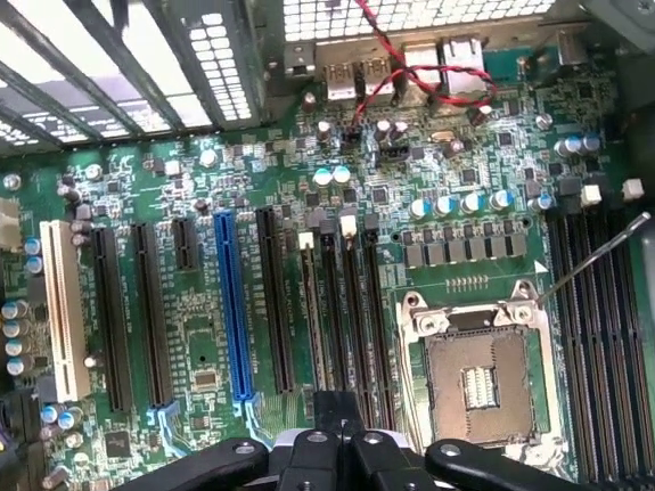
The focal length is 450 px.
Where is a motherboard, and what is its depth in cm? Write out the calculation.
Location: (198, 281)
Edges: (6, 331), (636, 255)
Size in the image = √((636 - 6)² + (331 - 255)²) = 635 px
Actual size ≈ 31.5 cm
Depth = focal length × actual size / size in the image = 450 × 31.5 / 635 = 22.3 cm
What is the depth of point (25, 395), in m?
0.211
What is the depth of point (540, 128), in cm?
22.6
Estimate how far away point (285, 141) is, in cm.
22.7
